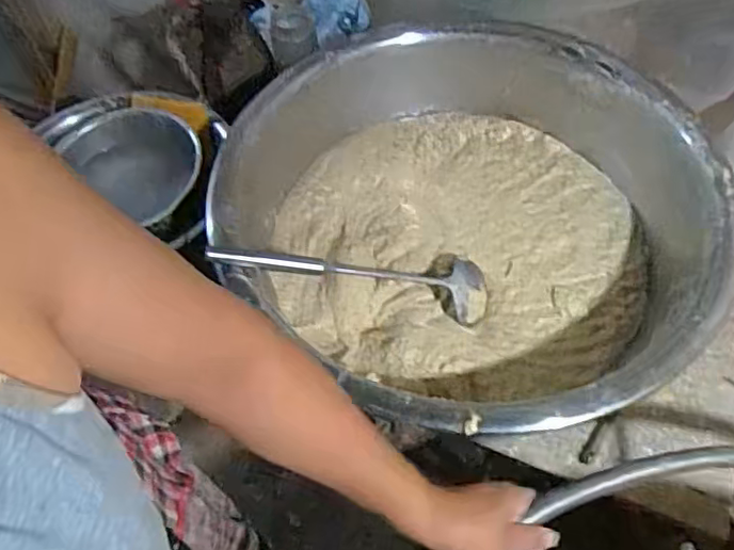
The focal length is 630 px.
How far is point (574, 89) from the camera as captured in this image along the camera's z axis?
88.6cm

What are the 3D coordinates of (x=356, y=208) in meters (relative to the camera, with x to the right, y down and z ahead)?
(-0.014, -0.094, 0.892)

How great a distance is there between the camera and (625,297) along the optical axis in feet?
2.61

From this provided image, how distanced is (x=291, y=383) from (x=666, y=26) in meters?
0.73

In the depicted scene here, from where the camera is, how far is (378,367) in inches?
29.54

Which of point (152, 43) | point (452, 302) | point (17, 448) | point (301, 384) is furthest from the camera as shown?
point (152, 43)

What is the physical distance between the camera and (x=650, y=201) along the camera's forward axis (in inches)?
35.39

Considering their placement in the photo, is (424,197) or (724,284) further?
(424,197)

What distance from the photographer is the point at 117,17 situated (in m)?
1.34

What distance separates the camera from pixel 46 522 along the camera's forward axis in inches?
9.67

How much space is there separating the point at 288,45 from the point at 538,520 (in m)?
0.71

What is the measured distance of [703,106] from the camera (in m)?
0.87

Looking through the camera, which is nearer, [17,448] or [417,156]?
[17,448]

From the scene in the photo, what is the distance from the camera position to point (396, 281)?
2.698 ft

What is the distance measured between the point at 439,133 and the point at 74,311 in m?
0.76

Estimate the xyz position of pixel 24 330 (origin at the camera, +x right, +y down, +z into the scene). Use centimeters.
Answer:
(-13.1, 2.1, 24.2)

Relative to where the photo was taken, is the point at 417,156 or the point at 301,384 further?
the point at 417,156

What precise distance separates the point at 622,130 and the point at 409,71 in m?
0.32

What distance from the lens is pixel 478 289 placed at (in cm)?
78.6

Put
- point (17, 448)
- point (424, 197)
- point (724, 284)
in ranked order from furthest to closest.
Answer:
point (424, 197) → point (724, 284) → point (17, 448)

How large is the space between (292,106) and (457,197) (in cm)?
26.1

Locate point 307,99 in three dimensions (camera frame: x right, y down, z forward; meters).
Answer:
(-0.081, -0.239, 0.863)

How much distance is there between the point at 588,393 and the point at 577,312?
8.05 inches
